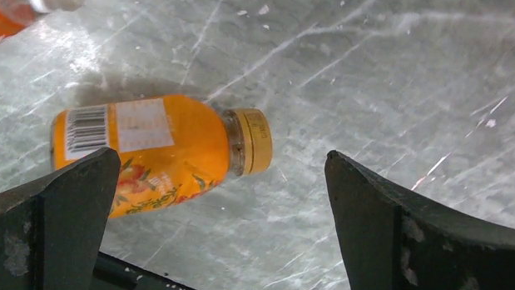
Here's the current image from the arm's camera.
To avoid the white sticker at x=141, y=117, the gripper should sidestep right.
In the image, the sideways direction toward the crushed orange-labelled bottle at x=180, y=144 for the gripper is left.
